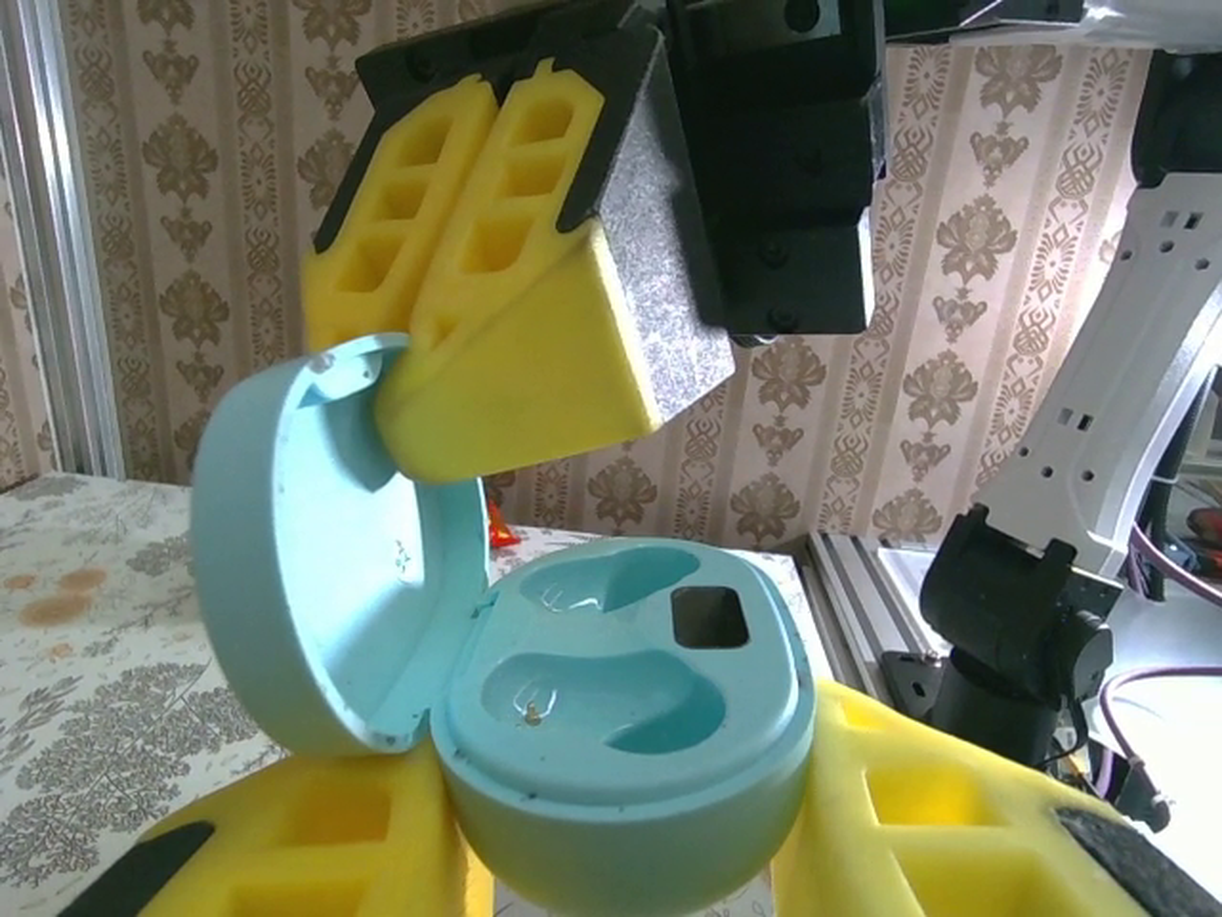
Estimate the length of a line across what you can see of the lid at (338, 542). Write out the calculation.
Physical span: about 3.9 cm
Opposite edges: (311, 358), (370, 751)
Span in the image = sqrt((370 - 311)^2 + (751 - 358)^2) = 397 px
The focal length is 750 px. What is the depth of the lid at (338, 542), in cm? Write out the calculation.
Depth = focal length * physical span / span in the image = 750 * 3.9 / 397 = 7.4 cm
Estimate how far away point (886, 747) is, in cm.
7.5
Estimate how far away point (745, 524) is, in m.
0.739
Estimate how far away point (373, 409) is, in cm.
9.5
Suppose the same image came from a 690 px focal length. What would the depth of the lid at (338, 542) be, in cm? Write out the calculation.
Depth = focal length * physical span / span in the image = 690 * 3.9 / 397 = 6.8 cm
